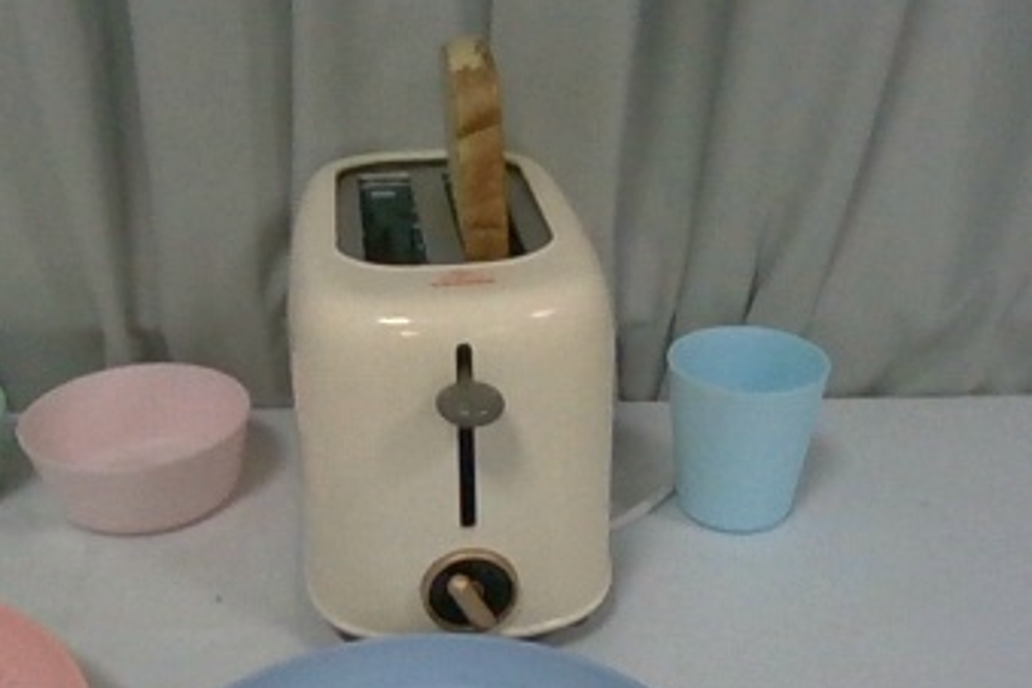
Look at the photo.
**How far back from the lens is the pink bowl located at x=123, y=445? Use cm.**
68 centimetres.

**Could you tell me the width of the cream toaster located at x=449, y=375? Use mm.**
126 millimetres.

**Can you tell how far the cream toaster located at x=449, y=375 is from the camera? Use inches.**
18 inches.

